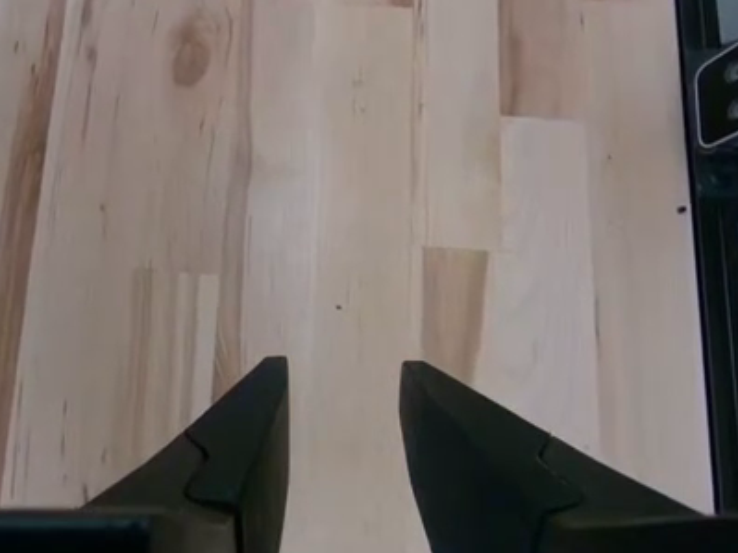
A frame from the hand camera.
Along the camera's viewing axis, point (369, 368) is 27.5cm out.
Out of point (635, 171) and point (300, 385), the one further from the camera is point (635, 171).
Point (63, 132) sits 27.4cm from the camera.
